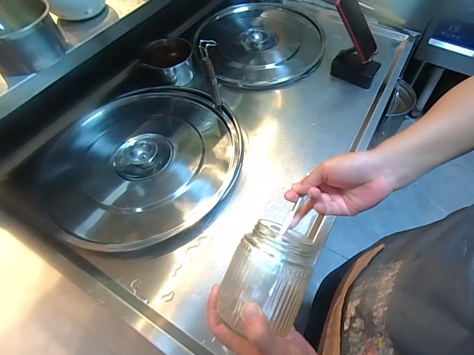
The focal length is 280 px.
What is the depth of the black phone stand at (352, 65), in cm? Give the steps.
Edges: (334, 58), (374, 78)
Physical span ≈ 11.8 cm
Apparent span = √((374 − 334)² + (78 − 58)²) = 45 px
Depth = focal length × physical span / apparent span = 280 × 11.8 / 45 = 73.4 cm
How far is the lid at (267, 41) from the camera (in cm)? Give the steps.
Edges: (194, 46), (325, 46)
Physical span ≈ 38.4 cm
Apparent span = 325 − 194 = 131 px
Depth = focal length × physical span / apparent span = 280 × 38.4 / 131 = 82.1 cm
